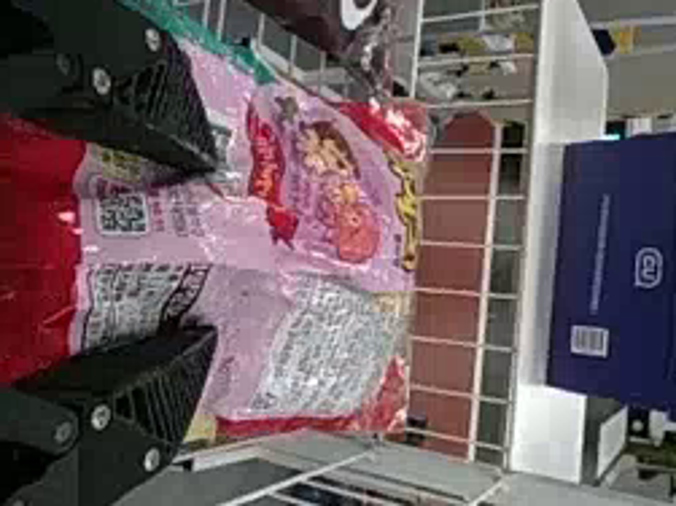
(1) What's the depth of the surface at (x=583, y=143) in this frame? [centimeters] No need to be exact.
Solution: 113
(2) Give an estimate of the distance between the surface at (x=642, y=399) and the surface at (x=623, y=402). [centimeters] No need to be exact.
Solution: 3
(3) How far into the scene is the surface at (x=623, y=402), counting from the camera? [centimeters] No need to be exact.
Solution: 101
(4) The surface at (x=569, y=370) is how far from the camera? [centimeters] No need to be exact.
Solution: 108
(5) Please compute the straight-line distance between the surface at (x=569, y=370) and the surface at (x=545, y=22). [centimeters] No need to be exact.
Solution: 67
